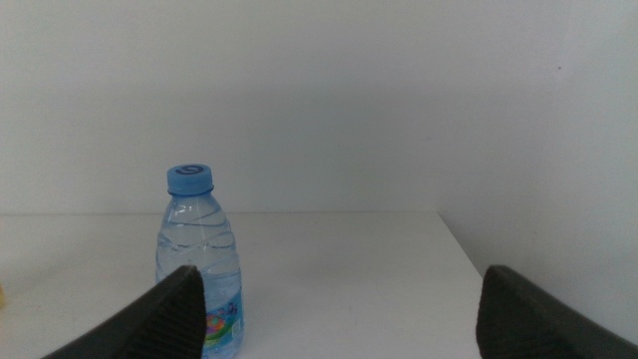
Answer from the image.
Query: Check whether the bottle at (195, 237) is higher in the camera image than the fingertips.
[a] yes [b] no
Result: a
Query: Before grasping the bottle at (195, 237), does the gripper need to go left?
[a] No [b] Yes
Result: b
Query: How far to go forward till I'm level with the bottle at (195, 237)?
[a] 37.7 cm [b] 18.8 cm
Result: b
